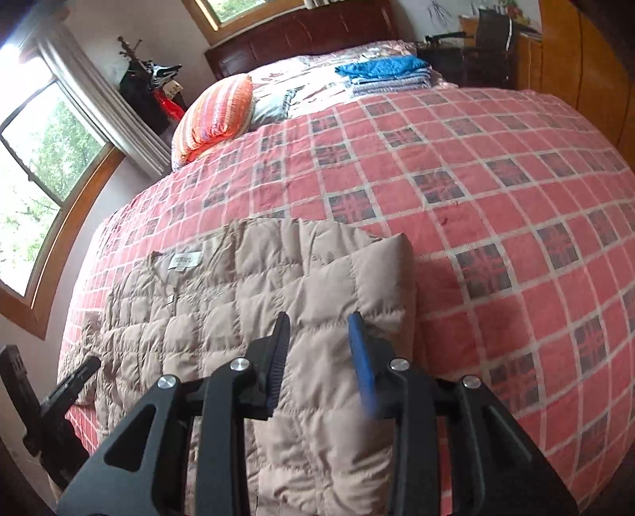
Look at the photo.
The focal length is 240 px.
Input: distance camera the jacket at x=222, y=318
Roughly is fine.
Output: 23 centimetres
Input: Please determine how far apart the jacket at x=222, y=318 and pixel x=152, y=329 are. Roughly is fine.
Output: 13 centimetres
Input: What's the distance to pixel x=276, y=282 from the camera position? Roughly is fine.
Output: 23 centimetres
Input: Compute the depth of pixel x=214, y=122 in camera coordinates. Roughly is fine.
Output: 103 centimetres
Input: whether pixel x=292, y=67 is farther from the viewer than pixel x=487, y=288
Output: Yes
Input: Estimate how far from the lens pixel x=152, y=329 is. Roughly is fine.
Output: 26 centimetres
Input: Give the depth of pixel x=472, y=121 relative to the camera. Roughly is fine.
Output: 26 centimetres
